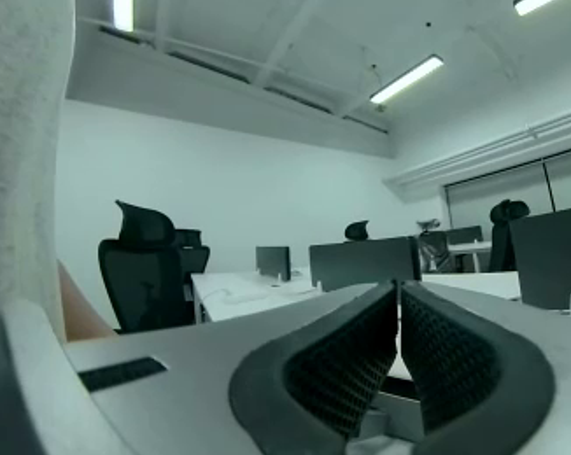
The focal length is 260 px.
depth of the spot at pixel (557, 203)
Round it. 219 cm
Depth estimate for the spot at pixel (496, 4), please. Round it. 141 cm
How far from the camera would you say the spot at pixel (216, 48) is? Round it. 317 cm
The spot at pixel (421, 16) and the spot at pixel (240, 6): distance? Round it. 209 cm
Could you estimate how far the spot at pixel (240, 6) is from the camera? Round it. 244 cm
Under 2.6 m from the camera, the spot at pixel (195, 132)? No
